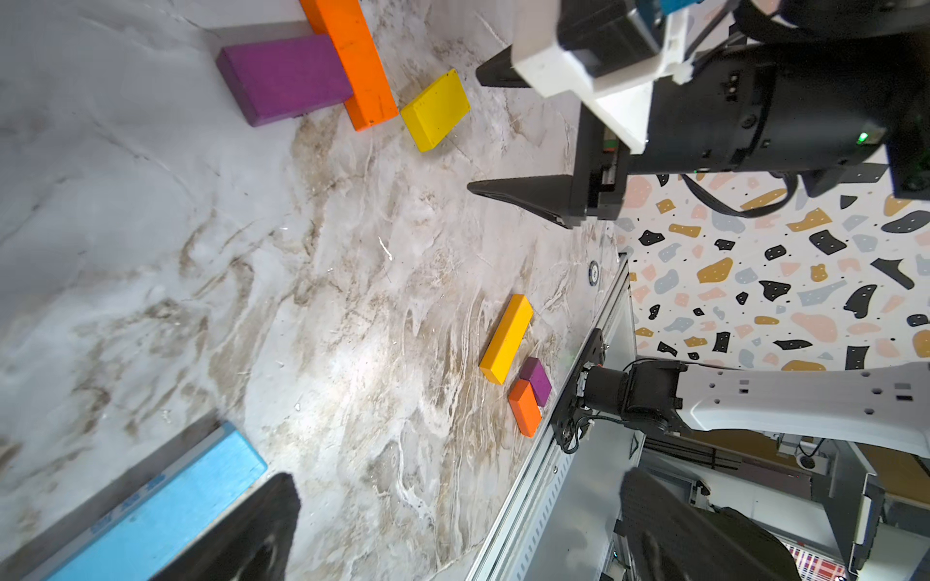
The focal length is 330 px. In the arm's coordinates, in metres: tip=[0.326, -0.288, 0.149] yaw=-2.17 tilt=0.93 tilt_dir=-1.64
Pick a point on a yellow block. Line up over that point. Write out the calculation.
Yellow block: at (511, 329)
Where the gripper would land: (277, 390)
Offset right in the image ≈ 0.218 m
Offset up in the image ≈ 0.011 m
Image right, in the arm's axes = (cos(yaw), sin(yaw)) = (cos(-2.17), sin(-2.17)) = (-0.564, -0.826)
Image up, in the arm's axes = (-sin(yaw), cos(yaw)) = (0.826, -0.564)
Move = offset right · image right + offset up · image up = 0.218 · (-0.564, -0.826) + 0.011 · (0.826, -0.564) = (-0.114, -0.186) m
Goal = tip + move = (0.326, -0.288) + (-0.114, -0.186) = (0.212, -0.474) m
Distance to move = √((-0.114)² + (-0.186)²) = 0.218 m
Lined up before moving (within 0.02 m)? 0.218 ≥ 0.02, so no
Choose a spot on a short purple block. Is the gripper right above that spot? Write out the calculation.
Short purple block: at (286, 77)
Where the gripper would land: (277, 390)
Offset right in the image ≈ 0.001 m
Offset up in the image ≈ 0.152 m
Image right, in the arm's axes = (cos(yaw), sin(yaw)) = (cos(-2.17), sin(-2.17)) = (-0.564, -0.826)
Image up, in the arm's axes = (-sin(yaw), cos(yaw)) = (0.826, -0.564)
Move = offset right · image right + offset up · image up = 0.001 · (-0.564, -0.826) + 0.152 · (0.826, -0.564) = (0.125, -0.087) m
Goal = tip + move = (0.326, -0.288) + (0.125, -0.087) = (0.451, -0.375) m
Distance to move = √(0.125² + (-0.087)²) = 0.152 m
Lined up (within 0.02 m)? 0.152 ≥ 0.02, so no
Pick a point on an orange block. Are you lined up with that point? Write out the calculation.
Orange block: at (521, 398)
Where the gripper would land: (277, 390)
Offset right in the image ≈ 0.243 m
Offset up in the image ≈ -0.064 m
Image right, in the arm's axes = (cos(yaw), sin(yaw)) = (cos(-2.17), sin(-2.17)) = (-0.564, -0.826)
Image up, in the arm's axes = (-sin(yaw), cos(yaw)) = (0.826, -0.564)
Move = offset right · image right + offset up · image up = 0.243 · (-0.564, -0.826) + (-0.064) · (0.826, -0.564) = (-0.190, -0.165) m
Goal = tip + move = (0.326, -0.288) + (-0.190, -0.165) = (0.136, -0.453) m
Distance to move = √((-0.190)² + (-0.165)²) = 0.252 m
Lined up (within 0.02 m)? 0.252 ≥ 0.02, so no
